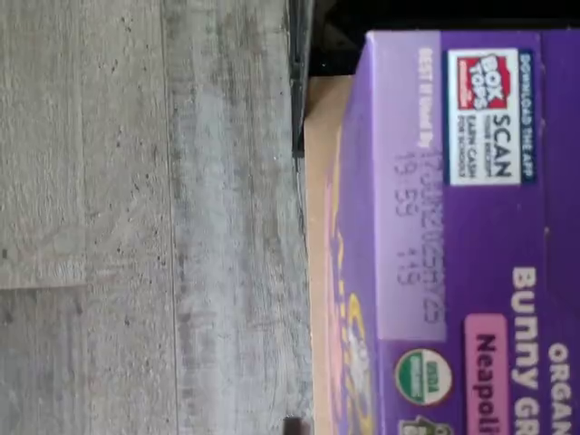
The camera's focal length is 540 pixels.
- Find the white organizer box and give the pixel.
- I don't see any white organizer box in this image.
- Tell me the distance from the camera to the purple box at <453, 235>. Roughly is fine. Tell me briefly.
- Its depth is about 4 in.
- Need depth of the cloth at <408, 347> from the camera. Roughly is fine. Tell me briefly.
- I don't see the cloth anywhere in the frame.
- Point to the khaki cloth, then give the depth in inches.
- The camera can't see the khaki cloth from here.
